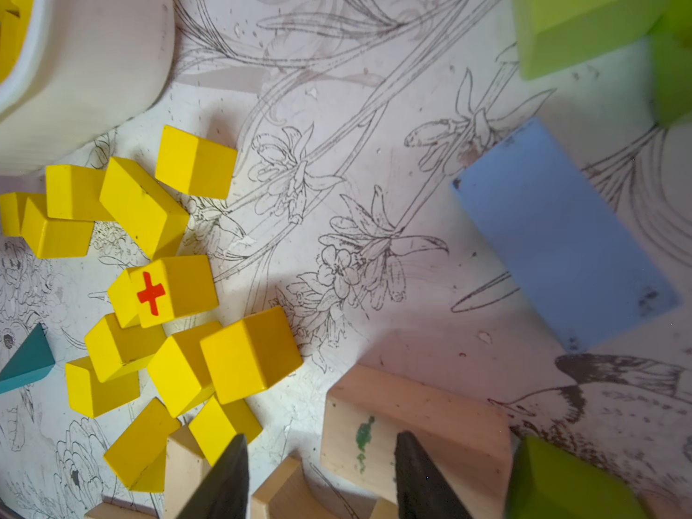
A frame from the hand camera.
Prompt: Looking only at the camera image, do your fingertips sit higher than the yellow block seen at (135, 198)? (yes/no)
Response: No.

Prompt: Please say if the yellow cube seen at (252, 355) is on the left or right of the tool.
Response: Left.

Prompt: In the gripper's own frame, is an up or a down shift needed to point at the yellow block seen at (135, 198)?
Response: Up.

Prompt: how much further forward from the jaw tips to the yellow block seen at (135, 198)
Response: 11.6 cm.

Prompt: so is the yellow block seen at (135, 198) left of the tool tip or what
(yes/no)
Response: Yes.

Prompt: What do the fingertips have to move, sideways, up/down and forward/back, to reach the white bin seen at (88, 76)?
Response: 11.0 cm left; 9.9 cm up; 10.6 cm forward.

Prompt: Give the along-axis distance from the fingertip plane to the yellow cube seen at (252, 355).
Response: 4.0 cm.

